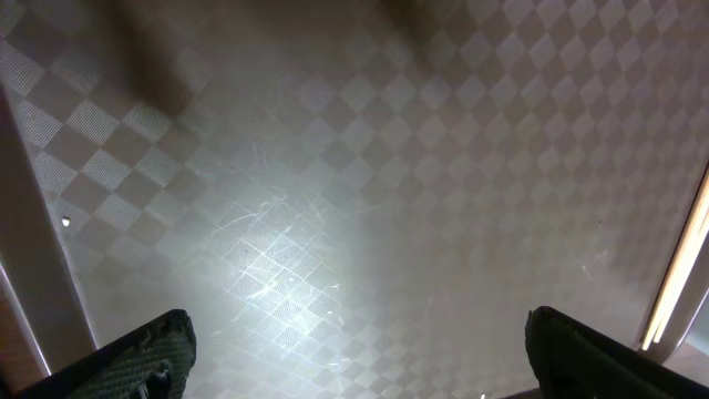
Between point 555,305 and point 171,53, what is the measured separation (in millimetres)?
264

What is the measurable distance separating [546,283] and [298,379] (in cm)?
16.6

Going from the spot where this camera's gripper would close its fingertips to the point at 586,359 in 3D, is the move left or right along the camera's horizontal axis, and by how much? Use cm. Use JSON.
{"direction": "right", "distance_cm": 4.7}

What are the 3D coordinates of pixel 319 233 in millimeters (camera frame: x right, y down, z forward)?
(-18, 16, 170)

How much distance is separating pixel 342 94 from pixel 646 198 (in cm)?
21.1

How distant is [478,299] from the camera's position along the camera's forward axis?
0.720ft

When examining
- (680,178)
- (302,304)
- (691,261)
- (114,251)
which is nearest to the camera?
(114,251)

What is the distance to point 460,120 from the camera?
0.167m

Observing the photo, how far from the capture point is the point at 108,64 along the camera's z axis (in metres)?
0.121

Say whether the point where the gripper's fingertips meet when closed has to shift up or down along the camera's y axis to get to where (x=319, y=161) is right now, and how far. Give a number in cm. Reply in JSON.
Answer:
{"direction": "up", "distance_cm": 5.0}

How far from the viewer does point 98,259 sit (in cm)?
14.6

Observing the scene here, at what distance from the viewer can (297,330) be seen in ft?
0.621

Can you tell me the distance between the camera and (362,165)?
0.162m

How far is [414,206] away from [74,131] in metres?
0.142

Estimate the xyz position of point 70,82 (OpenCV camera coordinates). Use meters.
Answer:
(-0.097, -0.040, 0.120)

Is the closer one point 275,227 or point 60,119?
point 60,119

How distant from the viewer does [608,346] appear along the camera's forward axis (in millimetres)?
69

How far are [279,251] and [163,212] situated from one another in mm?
52

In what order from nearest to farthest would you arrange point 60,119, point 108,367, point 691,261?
point 108,367
point 60,119
point 691,261

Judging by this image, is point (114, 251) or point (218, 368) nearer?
point (114, 251)

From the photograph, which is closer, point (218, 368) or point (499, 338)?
point (218, 368)

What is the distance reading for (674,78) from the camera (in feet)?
0.635

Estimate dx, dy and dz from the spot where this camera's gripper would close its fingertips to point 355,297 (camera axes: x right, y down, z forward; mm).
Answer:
(0, 18, 96)

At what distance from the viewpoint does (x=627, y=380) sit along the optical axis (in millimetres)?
62

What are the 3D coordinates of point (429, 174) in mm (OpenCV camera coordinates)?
(35, -12, 174)

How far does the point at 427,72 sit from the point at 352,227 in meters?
0.078

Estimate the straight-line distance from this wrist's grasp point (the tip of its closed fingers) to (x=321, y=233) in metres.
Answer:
0.079
